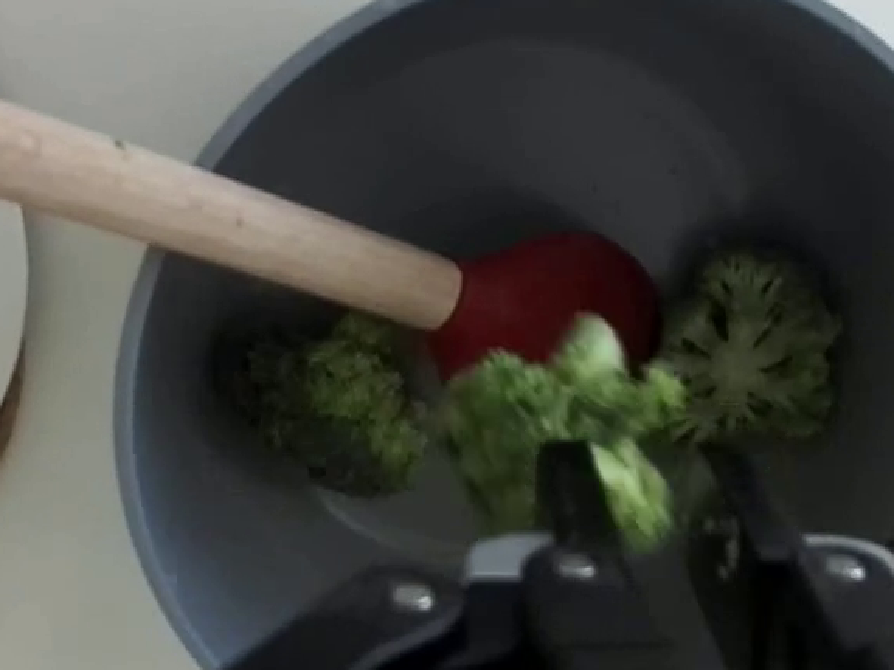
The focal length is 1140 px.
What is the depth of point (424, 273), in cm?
26.2
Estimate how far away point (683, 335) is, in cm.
34.1
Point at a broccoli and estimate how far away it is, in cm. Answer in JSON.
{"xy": [753, 332], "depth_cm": 33.5}
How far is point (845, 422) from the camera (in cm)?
33.3
